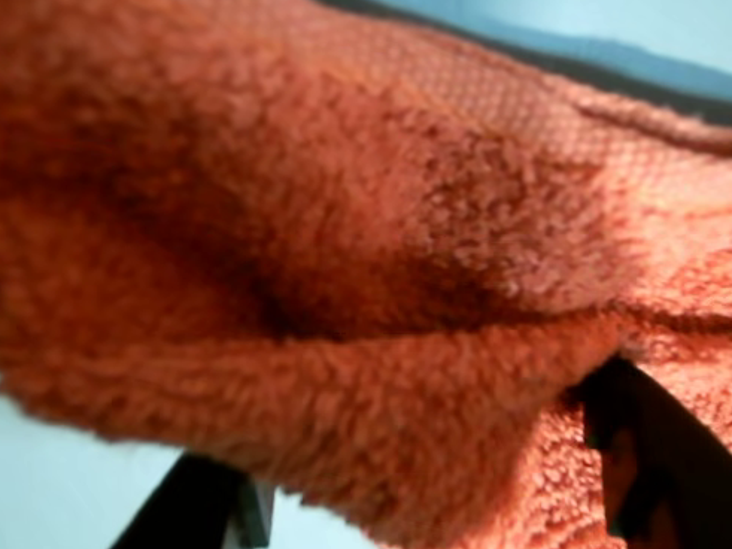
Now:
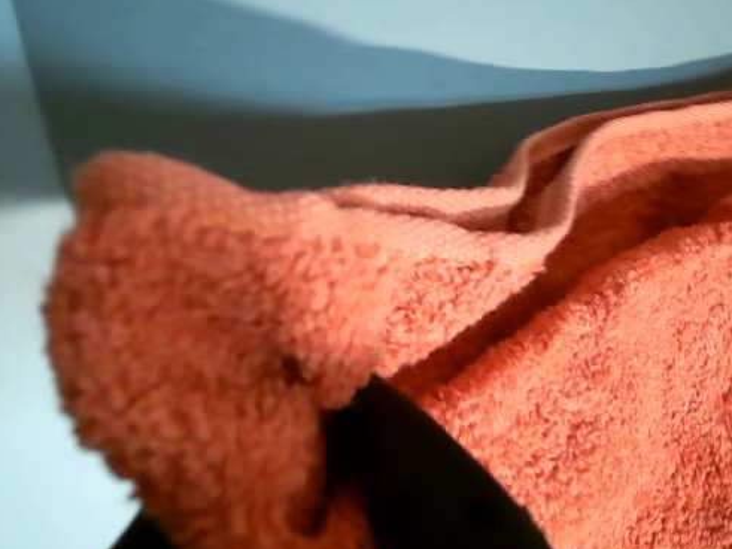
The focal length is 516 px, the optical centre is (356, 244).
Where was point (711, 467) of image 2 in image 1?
out of view
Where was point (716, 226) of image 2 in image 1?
out of view
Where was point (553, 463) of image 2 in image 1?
out of view
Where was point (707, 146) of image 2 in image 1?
out of view
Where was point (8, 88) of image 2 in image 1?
out of view
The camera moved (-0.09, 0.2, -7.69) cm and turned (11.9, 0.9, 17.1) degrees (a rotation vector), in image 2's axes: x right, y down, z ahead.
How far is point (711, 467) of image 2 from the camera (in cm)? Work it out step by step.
In image 1: out of view, so can't triangulate
Depth by eye: about 16.5 cm
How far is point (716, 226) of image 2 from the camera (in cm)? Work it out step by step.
In image 1: out of view, so can't triangulate
Depth by eye: about 15.4 cm
